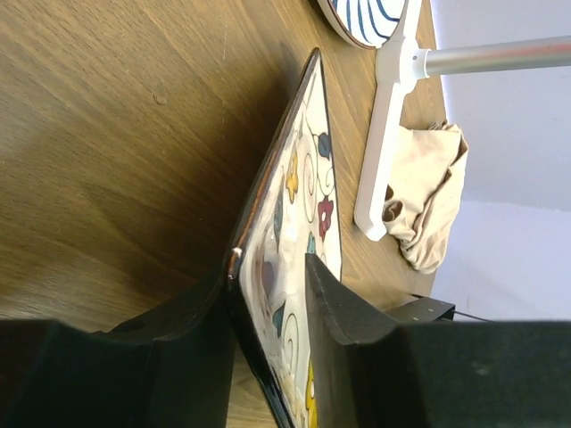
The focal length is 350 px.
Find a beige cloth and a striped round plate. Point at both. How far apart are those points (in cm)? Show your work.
Beige cloth: pixel (421, 209), depth ≈ 49.7 cm
Striped round plate: pixel (366, 22), depth ≈ 30.6 cm
Offset in the image plane ≈ 20.1 cm
Depth offset = 49.7 - 30.6 = 19.1 cm
Total distance = √(offset in the image plane² + depth offset²) = √(20.1² + 19.1²) = 27.7 cm
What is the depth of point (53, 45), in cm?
12.8
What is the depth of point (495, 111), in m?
0.604
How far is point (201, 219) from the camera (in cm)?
19.8
